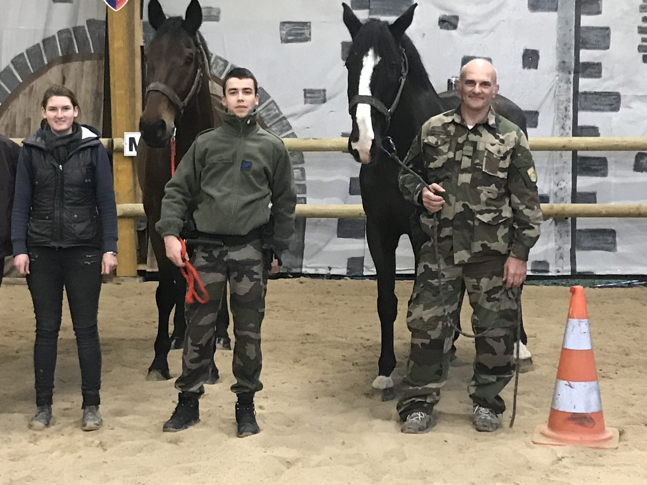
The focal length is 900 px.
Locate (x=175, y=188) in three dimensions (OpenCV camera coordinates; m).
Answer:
(-0.65, -0.24, 3.94)

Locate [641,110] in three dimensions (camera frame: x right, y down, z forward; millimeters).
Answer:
(2772, -1157, 8015)

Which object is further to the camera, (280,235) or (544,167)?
(544,167)

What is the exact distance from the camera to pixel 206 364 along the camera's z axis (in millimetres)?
4042

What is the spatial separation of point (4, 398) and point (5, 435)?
579mm

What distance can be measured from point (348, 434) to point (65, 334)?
106 inches

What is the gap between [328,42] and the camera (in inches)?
313

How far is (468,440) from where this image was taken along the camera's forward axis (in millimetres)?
3980

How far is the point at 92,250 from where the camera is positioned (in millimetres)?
4019

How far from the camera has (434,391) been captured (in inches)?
164

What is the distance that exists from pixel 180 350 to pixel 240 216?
1.97m

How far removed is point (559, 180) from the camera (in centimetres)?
804

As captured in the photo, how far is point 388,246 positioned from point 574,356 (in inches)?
44.2

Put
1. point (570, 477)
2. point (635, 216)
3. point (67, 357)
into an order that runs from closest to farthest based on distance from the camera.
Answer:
point (570, 477) < point (67, 357) < point (635, 216)

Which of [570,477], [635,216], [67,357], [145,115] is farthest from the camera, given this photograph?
[635,216]

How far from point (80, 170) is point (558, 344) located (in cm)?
329

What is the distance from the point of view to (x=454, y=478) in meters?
3.55

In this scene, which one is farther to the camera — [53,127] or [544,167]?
[544,167]

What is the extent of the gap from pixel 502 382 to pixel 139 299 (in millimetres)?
3708

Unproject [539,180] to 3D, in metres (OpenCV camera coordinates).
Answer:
(1.90, -0.55, 8.04)

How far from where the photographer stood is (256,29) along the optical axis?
7.95 meters

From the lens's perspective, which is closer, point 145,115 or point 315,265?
point 145,115

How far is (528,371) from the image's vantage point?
5185mm
